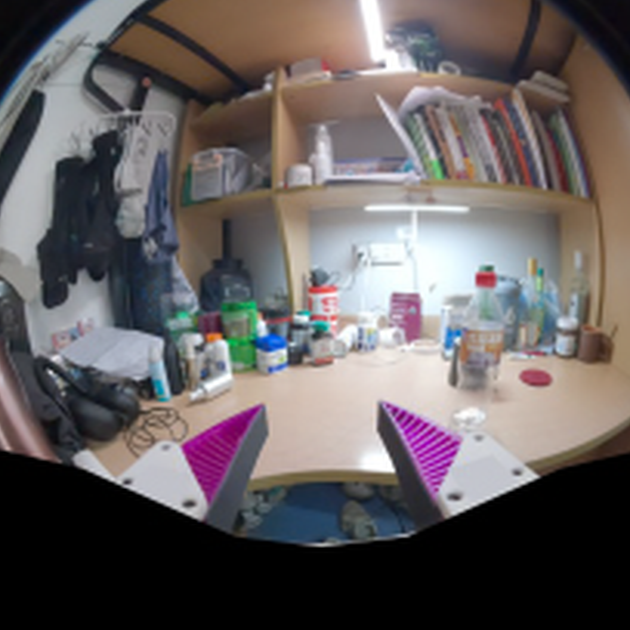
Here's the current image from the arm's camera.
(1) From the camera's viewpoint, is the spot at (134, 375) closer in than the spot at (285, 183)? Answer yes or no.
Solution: yes
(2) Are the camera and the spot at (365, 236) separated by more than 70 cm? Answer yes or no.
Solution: yes
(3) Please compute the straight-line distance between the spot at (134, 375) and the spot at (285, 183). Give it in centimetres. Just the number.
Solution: 61.2
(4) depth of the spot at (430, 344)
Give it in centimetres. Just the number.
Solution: 80.3
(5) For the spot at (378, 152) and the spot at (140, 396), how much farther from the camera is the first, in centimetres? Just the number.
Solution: 42.9
